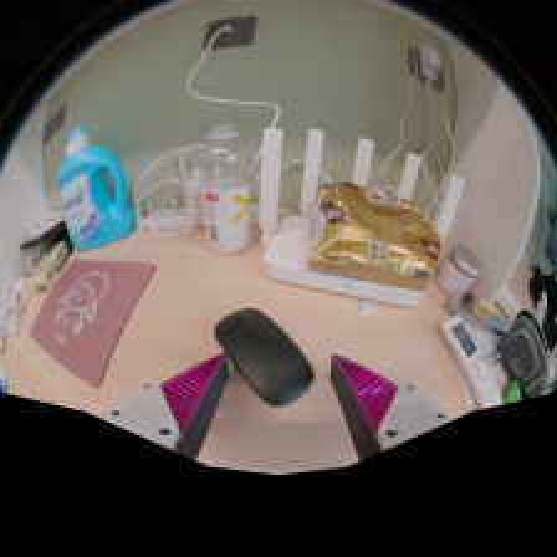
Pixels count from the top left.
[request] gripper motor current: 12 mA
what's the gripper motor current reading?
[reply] The gripper motor current reads 12 mA.
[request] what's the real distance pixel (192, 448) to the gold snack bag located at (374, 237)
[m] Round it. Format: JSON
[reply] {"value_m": 0.25}
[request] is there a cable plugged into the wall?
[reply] Yes, there is.
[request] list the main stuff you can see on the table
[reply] A black mouse, a white router with antennas, a gold packet, a blue jug, a clear-topped bottle, a pinkish mat with a drawing, and a white remote.
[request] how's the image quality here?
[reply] It's a bit soft and low-res with fisheye distortion and black borders, but the main objects are readable.
